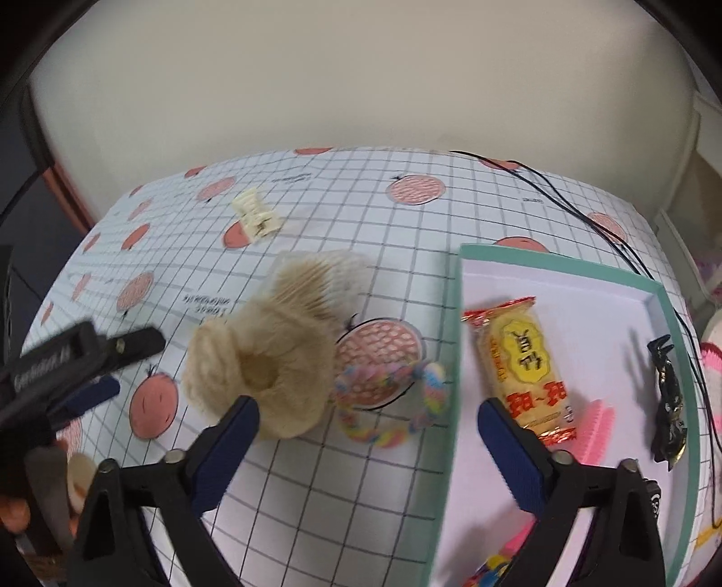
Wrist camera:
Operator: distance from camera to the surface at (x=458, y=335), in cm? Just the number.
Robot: 16.5
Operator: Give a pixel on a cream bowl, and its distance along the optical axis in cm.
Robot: not in the image
